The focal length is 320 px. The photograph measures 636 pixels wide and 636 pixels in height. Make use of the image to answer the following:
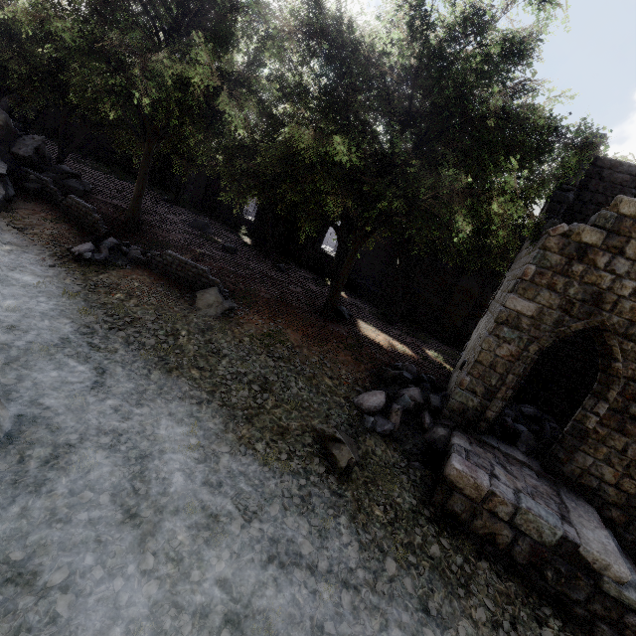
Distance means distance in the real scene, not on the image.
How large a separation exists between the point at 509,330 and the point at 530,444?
11.6ft

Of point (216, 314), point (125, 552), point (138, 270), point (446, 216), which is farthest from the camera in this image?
point (138, 270)

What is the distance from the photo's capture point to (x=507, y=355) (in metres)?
8.54

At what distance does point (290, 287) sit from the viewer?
16.2m

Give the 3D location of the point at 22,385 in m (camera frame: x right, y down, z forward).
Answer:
(-5.97, 1.35, 6.42)

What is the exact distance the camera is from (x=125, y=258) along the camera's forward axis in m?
12.0

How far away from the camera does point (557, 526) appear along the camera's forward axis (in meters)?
6.39

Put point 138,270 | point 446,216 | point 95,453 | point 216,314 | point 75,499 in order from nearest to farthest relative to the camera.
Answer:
1. point 75,499
2. point 95,453
3. point 446,216
4. point 216,314
5. point 138,270

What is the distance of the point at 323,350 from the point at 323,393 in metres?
2.08

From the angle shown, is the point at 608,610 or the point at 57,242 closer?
the point at 608,610

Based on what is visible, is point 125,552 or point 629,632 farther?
point 629,632

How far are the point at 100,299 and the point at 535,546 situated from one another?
41.4ft

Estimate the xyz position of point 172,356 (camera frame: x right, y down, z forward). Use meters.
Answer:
(-3.94, 1.03, 8.60)

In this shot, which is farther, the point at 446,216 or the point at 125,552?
the point at 446,216

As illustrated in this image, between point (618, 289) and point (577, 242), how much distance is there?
4.59 feet

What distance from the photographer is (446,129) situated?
10352 mm

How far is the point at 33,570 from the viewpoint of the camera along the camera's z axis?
4270mm

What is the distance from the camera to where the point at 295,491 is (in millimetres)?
6582

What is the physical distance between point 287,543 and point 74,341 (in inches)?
271

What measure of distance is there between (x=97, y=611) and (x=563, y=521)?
28.0 ft

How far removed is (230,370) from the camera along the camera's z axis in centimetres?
891

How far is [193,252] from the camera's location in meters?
14.6

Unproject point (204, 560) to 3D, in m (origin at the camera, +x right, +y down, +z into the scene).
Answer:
(-1.80, 3.85, 5.04)
